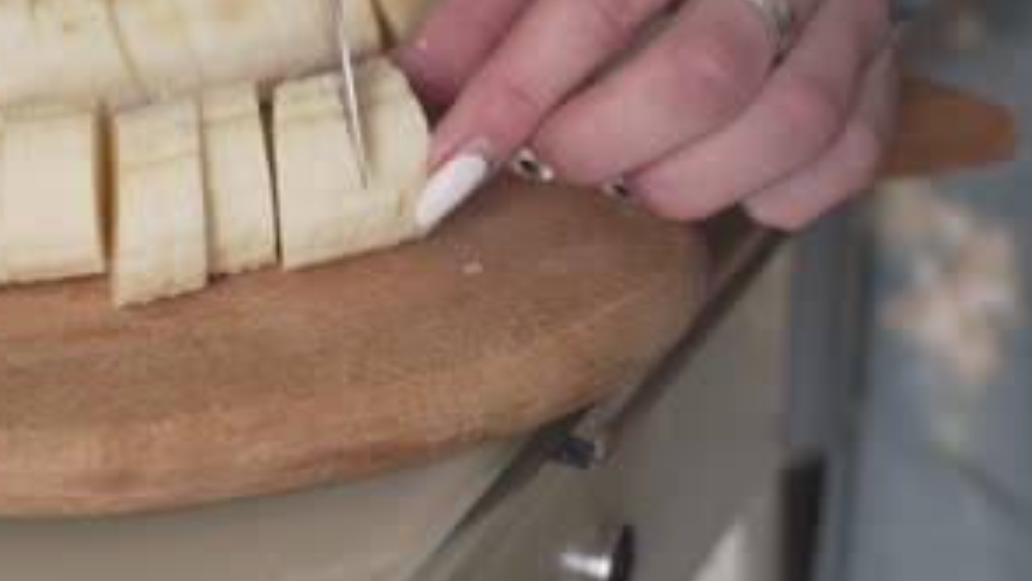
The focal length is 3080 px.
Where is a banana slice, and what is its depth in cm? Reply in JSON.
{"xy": [334, 166], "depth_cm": 52.6}
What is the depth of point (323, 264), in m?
0.528
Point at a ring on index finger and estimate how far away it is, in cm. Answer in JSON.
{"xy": [757, 1], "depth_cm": 53.8}
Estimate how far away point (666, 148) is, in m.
0.528
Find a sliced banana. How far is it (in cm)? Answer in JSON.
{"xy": [12, 33], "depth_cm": 56.8}
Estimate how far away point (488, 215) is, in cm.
54.5
